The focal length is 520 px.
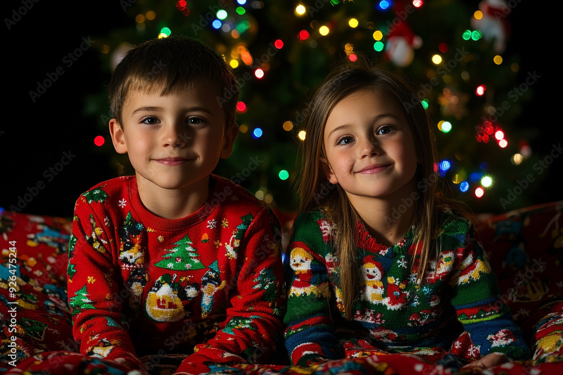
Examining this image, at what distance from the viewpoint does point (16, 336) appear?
1.14 meters

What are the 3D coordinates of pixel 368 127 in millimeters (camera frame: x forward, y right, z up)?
(1113, 188, 129)

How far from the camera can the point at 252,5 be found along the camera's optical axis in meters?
2.00

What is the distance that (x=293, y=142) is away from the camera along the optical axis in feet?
6.92

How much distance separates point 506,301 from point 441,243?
0.40m

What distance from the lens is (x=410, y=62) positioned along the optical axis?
204cm

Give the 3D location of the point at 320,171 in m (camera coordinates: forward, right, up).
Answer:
(1.27, 0.09, 0.04)

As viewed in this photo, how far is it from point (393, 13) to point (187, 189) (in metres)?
1.31

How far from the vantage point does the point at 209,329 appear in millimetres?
1238

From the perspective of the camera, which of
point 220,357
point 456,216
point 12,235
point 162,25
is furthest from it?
point 162,25

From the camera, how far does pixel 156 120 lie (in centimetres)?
110

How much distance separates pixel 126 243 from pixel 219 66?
46cm

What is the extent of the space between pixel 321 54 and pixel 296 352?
1179 mm

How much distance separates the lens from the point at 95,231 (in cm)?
117

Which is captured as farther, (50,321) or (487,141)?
(487,141)

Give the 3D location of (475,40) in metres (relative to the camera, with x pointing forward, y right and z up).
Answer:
(2.17, 0.81, 0.62)

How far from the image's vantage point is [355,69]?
1.22 meters

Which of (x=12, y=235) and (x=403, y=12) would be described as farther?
(x=403, y=12)

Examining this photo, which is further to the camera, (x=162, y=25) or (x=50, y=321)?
(x=162, y=25)

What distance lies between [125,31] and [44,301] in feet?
3.74

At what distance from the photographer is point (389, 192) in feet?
3.67

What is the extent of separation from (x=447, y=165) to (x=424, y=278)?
0.96 metres

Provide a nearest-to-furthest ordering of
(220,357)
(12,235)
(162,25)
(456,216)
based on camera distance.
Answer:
(220,357), (456,216), (12,235), (162,25)
